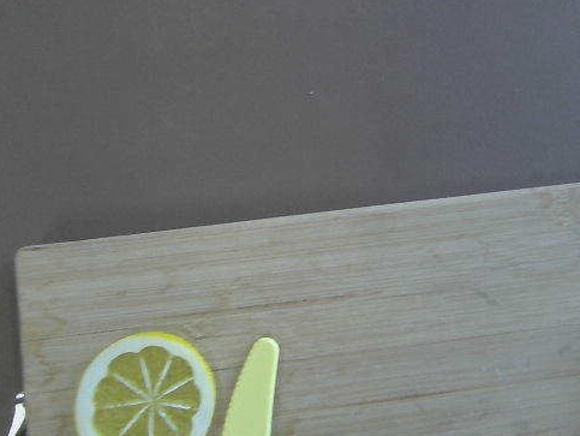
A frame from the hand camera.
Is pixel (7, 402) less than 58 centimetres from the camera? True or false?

True

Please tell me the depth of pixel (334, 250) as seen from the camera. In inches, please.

10.0 inches

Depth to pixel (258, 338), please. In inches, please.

9.8 inches

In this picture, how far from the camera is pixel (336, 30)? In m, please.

0.276 metres

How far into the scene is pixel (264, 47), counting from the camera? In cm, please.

27.4 centimetres

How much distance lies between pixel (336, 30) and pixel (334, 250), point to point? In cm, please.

11.1 centimetres

